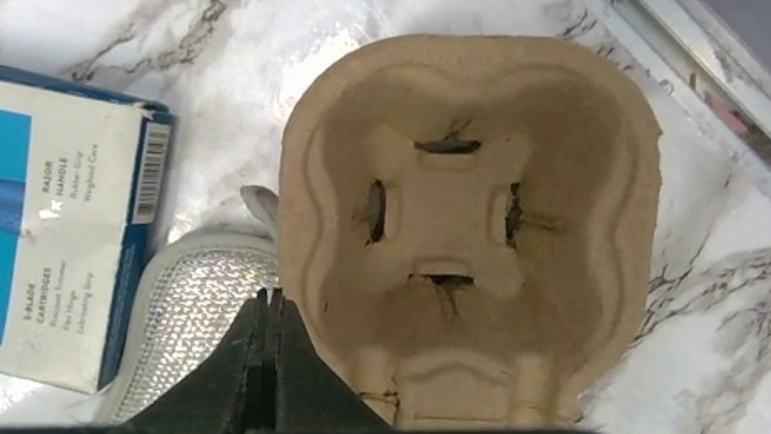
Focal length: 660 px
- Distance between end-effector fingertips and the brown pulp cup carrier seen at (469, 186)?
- 10.3 cm.
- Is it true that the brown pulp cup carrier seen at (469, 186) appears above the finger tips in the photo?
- Yes.
